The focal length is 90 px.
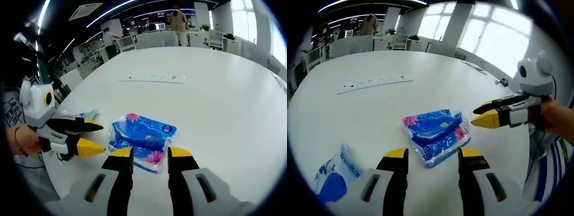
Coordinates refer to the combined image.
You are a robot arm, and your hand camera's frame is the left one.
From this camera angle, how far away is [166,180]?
13.1cm

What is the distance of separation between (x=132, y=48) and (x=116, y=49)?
3.694 ft

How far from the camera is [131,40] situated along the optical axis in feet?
7.50

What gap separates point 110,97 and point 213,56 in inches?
26.02

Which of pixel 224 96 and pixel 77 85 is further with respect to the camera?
pixel 77 85

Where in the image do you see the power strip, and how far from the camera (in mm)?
[154, 79], 366 mm

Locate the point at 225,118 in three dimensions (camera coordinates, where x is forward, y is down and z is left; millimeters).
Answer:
(182, 36, -198)

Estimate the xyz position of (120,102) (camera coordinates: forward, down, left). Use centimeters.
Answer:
(31.1, -0.8, 9.5)

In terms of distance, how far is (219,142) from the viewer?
150mm

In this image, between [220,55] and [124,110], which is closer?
[124,110]

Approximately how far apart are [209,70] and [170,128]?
343mm

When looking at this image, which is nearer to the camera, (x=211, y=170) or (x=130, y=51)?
(x=211, y=170)

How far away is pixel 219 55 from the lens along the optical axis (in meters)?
0.47

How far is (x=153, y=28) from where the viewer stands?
6.573ft

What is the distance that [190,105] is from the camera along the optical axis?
242 mm

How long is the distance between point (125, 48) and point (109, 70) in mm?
2422

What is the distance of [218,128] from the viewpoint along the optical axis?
173mm

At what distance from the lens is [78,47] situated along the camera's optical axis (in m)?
3.29
